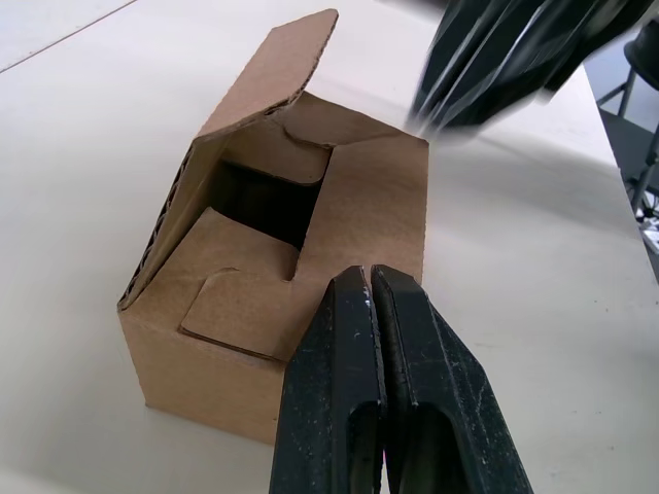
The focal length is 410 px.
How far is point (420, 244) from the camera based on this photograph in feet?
0.38

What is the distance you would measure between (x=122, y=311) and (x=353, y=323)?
2.10 inches

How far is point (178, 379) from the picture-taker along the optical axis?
0.10 metres

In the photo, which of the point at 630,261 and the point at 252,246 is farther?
the point at 630,261

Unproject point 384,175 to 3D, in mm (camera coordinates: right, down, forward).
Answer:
(18, -23, 131)

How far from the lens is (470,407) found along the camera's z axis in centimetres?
5.7

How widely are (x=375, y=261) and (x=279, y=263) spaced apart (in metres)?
0.03

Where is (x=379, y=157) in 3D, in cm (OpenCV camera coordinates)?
(1.7, -2.9, 13.6)

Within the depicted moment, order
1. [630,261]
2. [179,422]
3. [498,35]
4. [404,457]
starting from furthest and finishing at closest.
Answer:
1. [630,261]
2. [179,422]
3. [498,35]
4. [404,457]

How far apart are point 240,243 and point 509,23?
0.08 metres

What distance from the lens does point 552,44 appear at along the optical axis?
0.288 ft

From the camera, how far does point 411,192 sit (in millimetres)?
129

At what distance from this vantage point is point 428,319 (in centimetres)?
6.9

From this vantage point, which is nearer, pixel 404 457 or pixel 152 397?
pixel 404 457

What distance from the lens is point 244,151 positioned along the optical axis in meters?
0.12

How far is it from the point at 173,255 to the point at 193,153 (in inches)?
0.99

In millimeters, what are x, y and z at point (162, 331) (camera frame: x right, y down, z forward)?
(-37, 19, 88)

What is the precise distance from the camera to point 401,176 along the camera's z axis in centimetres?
13.3

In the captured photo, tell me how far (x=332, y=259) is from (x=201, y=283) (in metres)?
0.03

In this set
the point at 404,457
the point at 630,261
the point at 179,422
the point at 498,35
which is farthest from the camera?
the point at 630,261

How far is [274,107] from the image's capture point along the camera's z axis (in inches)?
3.21

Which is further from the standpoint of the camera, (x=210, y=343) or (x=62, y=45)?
(x=62, y=45)
